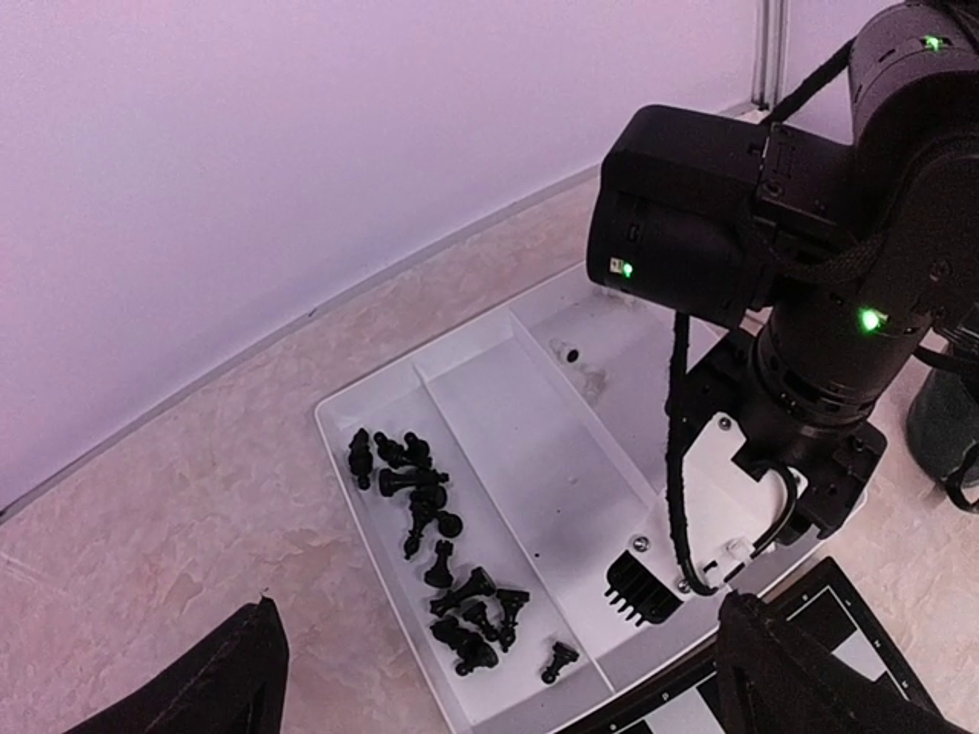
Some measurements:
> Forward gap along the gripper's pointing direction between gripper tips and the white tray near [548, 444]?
Still 237 mm.
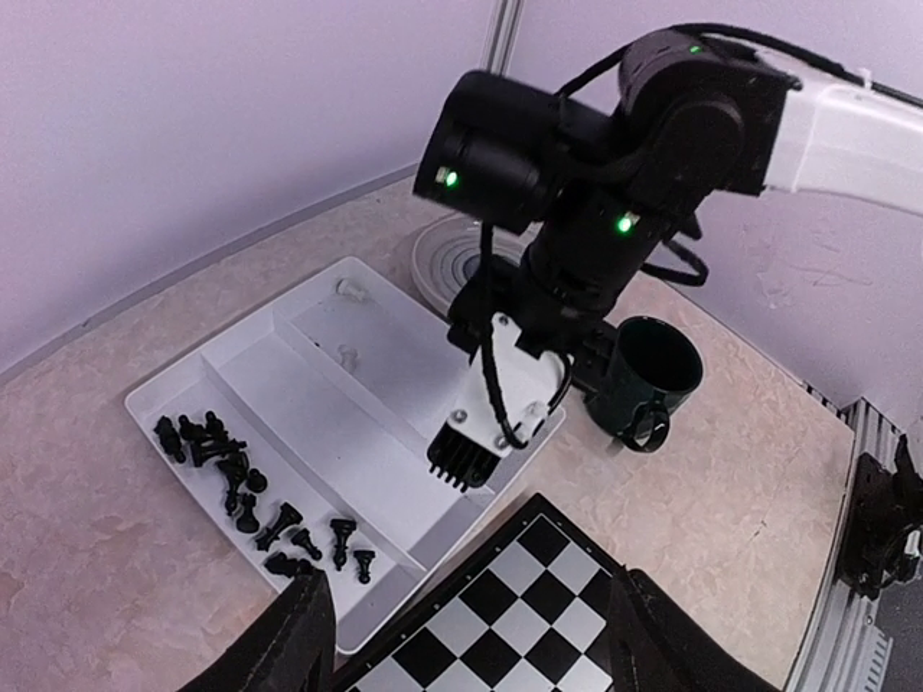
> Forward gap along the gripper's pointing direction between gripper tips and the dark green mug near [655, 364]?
Still 347 mm.
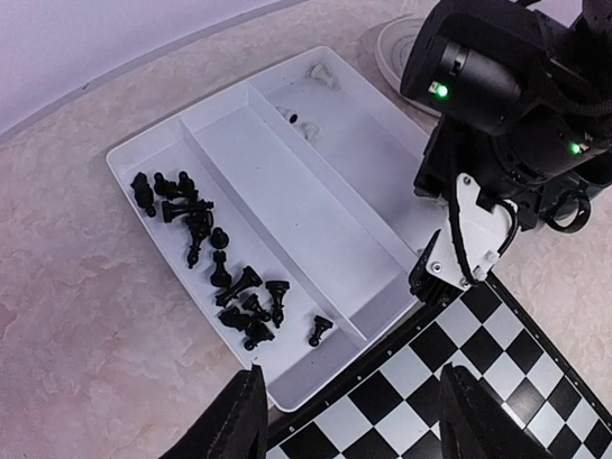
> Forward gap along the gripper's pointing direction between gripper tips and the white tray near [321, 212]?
Still 250 mm.
